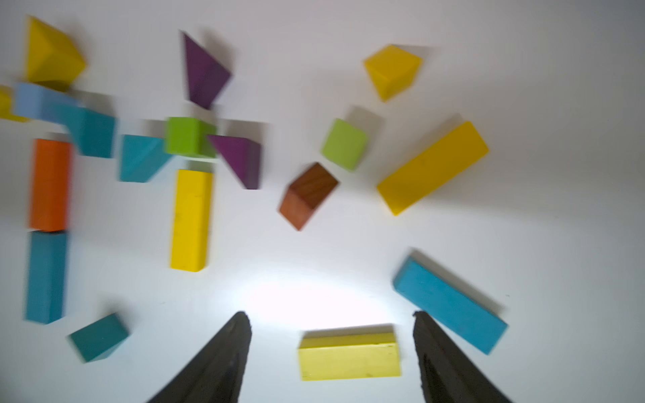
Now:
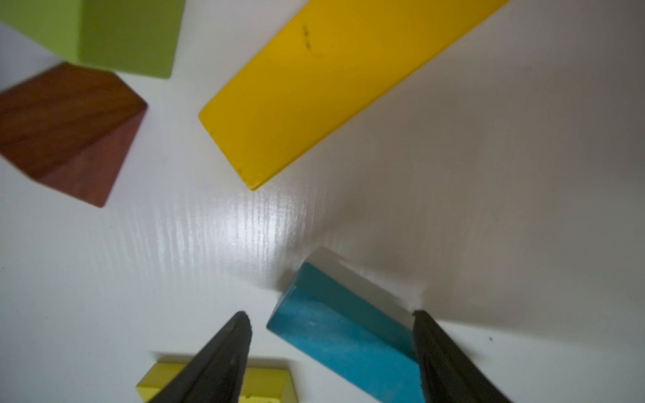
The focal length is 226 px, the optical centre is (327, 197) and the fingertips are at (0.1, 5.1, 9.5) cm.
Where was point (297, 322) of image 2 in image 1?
[412, 281]
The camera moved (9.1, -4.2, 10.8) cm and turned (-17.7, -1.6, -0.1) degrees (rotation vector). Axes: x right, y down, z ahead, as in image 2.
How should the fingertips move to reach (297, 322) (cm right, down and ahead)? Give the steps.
Same point in image 1: (412, 281)
Lens distortion: small
Corrected for the turn = (412, 281) rotated by (17.7, 1.6, 0.1) degrees = (414, 208)
Disparity in x = 414 - 297 = 117 px
Pixels from centre = 414 - 327 = 87 px
Depth = (focal length * move right - pixels from centre * move ahead) / disparity = (226 * 9.1 - 87 * 10.8) / 117 = (2056.6 - 939.6) / 117 = 1117 / 117 = 9.5 cm
Right of the camera ≈ -1.3 cm
Down from the camera ≈ 4.9 cm
From the fingertips = (right, down, depth) - fingertips = (-1.3, 4.9, 9.5) - (0.1, 5.1, 9.5) = (-1.4, -0.2, 0.0) cm
Between the fingers? yes
